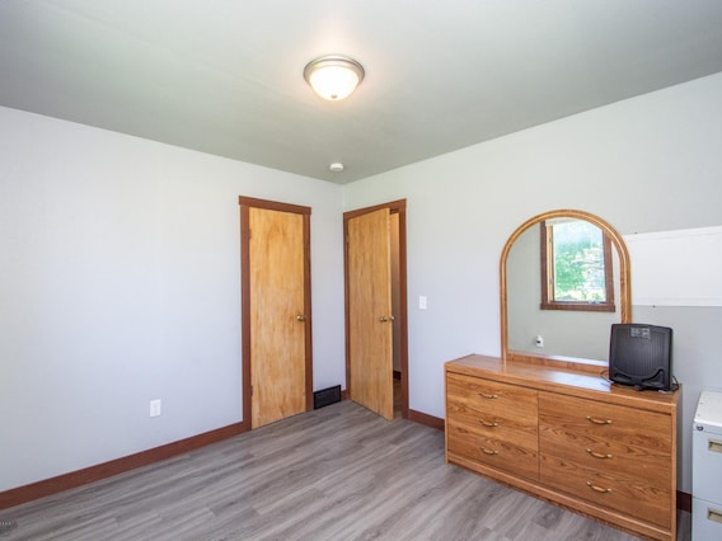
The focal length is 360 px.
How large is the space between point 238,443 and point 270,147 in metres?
2.48

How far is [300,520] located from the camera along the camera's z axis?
2.04m

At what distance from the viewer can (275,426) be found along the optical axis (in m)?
3.33

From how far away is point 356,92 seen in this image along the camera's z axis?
210 cm

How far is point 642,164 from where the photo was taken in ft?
7.57

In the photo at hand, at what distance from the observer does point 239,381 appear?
3186 mm

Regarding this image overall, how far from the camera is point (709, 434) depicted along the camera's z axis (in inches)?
68.3

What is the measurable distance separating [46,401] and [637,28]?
382cm

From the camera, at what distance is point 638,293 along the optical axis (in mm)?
2308

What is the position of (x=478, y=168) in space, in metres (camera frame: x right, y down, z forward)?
(0.97, -0.85, 3.06)

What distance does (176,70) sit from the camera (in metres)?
1.82

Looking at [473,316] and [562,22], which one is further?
[473,316]

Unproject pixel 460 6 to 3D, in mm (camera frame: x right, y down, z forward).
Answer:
(402, -1072, 1486)

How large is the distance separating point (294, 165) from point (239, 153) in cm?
55

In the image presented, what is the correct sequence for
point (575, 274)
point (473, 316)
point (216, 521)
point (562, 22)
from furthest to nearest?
point (473, 316) > point (575, 274) > point (216, 521) > point (562, 22)

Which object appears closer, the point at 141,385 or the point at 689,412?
the point at 689,412

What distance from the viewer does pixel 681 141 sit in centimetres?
219

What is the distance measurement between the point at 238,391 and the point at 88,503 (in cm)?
124

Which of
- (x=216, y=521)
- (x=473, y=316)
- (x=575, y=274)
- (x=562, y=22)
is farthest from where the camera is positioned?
(x=473, y=316)

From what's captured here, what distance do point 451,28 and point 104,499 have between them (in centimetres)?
327

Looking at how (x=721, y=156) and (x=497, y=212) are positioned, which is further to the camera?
(x=497, y=212)

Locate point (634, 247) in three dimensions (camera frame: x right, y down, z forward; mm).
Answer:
(1692, -146, 2325)

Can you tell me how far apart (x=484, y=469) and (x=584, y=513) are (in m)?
0.58
